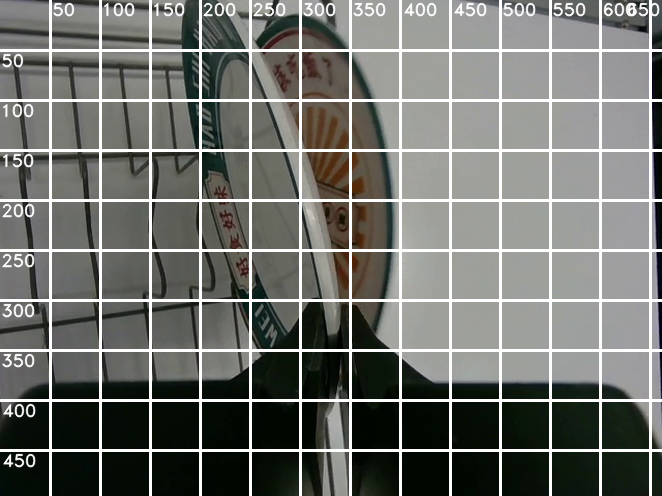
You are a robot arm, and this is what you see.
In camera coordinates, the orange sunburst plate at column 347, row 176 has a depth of 19.5 cm.
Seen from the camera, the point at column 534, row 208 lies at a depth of 42.7 cm.
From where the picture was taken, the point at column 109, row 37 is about 29.2 cm away.
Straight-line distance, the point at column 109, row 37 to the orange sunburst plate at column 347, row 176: 23.0 cm.
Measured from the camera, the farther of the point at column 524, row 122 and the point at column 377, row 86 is the point at column 524, row 122.
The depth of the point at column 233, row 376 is 31.8 cm.
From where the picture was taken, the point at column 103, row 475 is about 2.9 cm away.
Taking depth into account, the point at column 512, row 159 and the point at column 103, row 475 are 45.0 cm apart.
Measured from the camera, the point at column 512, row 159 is 41.8 cm away.
